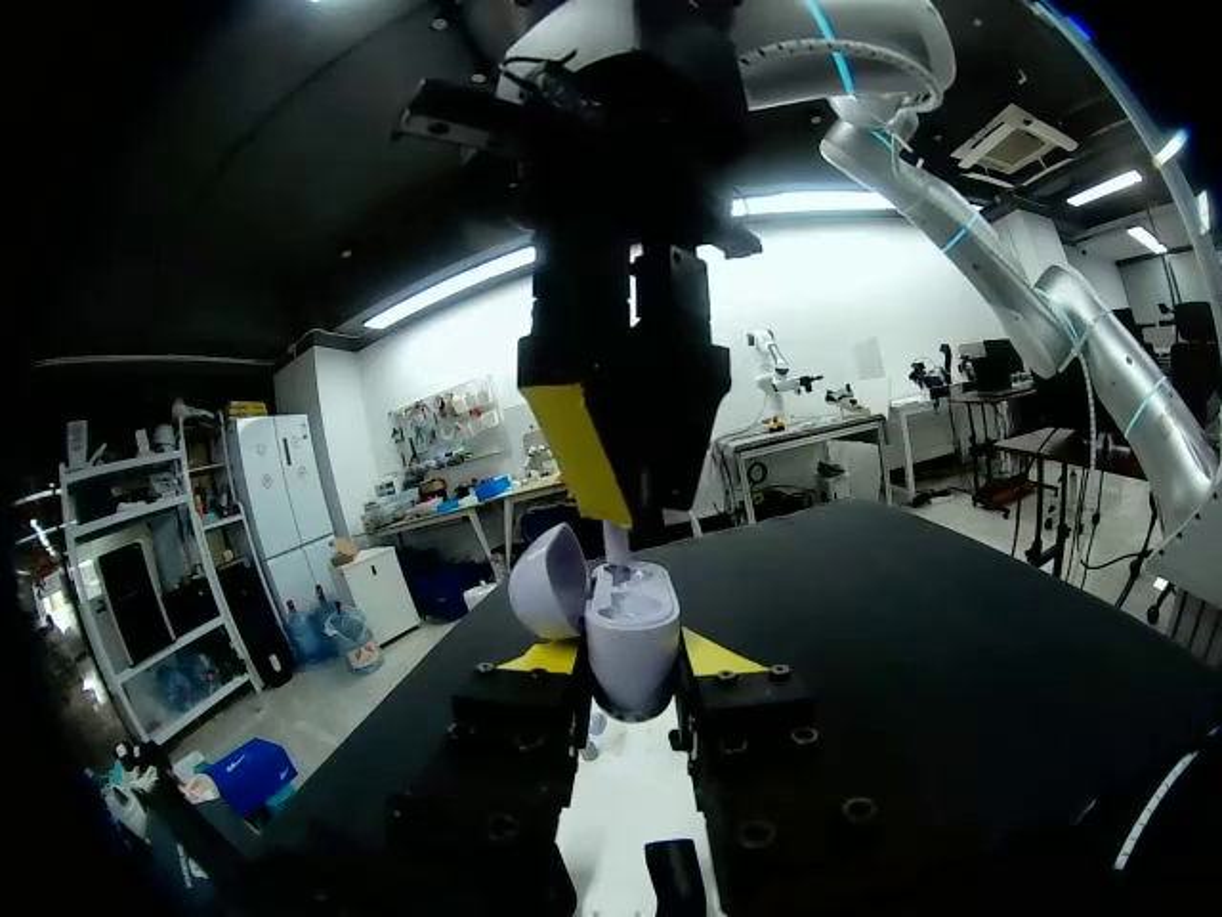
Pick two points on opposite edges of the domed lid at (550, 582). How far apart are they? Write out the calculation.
Real size ≈ 2.0 cm
Opposite edges: (508, 582), (587, 582)
Apparent size = 587 - 508 = 79 px
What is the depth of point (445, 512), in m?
2.66
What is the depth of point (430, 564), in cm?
302.3
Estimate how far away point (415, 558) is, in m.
2.95
